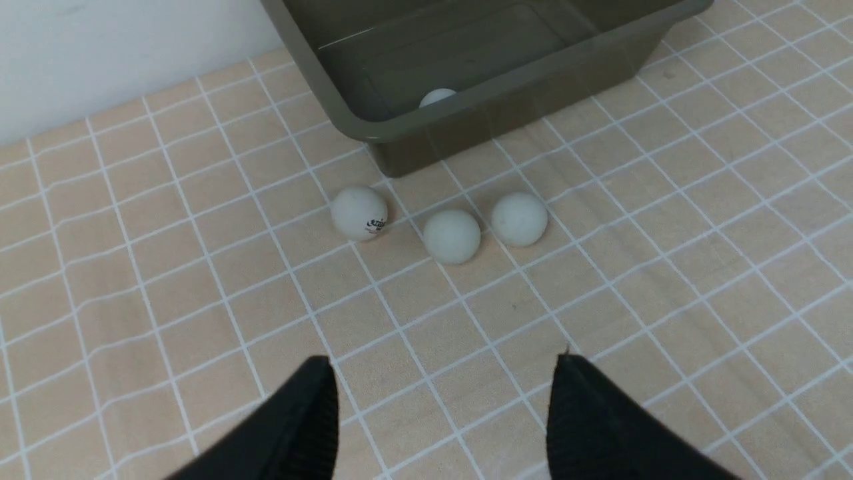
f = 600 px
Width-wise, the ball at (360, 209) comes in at 3.9 cm.
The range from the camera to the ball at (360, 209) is 41.7 cm.
